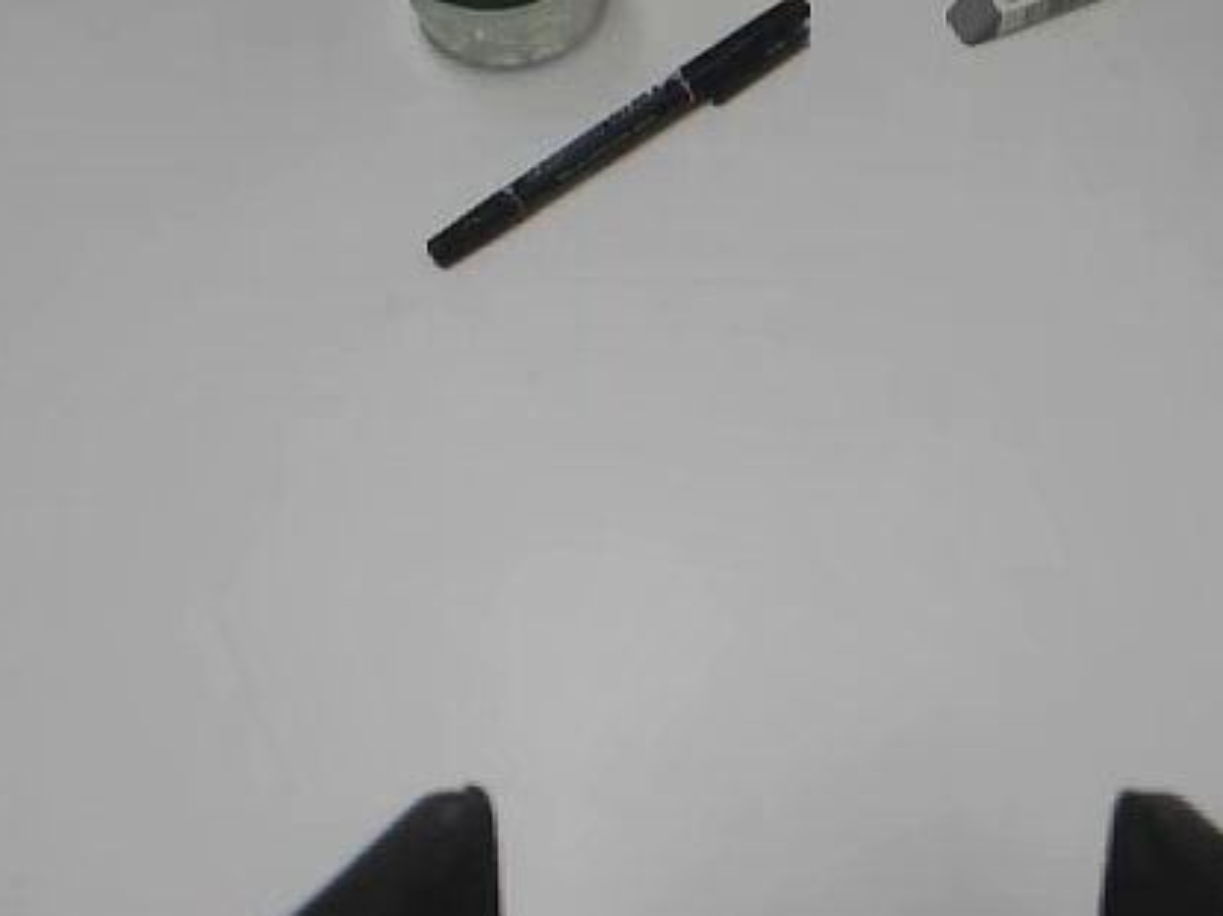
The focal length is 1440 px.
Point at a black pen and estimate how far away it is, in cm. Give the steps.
Location: (773, 36)
Opposite edges: (432, 258), (809, 16)
Size in the image = √((809 - 432)² + (258 - 16)²) = 448 px
Physical size ≈ 13.8 cm
Depth = focal length · physical size / size in the image = 1440 · 13.8 / 448 = 44.4 cm
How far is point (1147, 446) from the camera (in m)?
0.384
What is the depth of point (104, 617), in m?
0.362
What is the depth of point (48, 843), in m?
0.336
